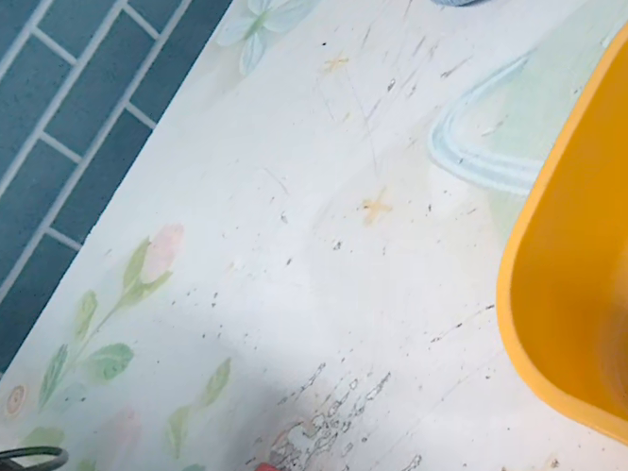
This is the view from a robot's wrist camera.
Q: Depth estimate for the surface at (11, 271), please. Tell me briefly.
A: Looking through the camera, the surface at (11, 271) is about 62.6 centimeters away.
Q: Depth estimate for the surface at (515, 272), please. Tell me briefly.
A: Looking through the camera, the surface at (515, 272) is about 20.8 centimeters away.
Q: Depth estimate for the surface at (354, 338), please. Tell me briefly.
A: Looking through the camera, the surface at (354, 338) is about 33.5 centimeters away.
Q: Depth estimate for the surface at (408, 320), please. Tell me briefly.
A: Looking through the camera, the surface at (408, 320) is about 31.8 centimeters away.
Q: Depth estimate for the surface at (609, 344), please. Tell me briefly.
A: Looking through the camera, the surface at (609, 344) is about 23.2 centimeters away.
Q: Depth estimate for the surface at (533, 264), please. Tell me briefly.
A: Looking through the camera, the surface at (533, 264) is about 21.3 centimeters away.
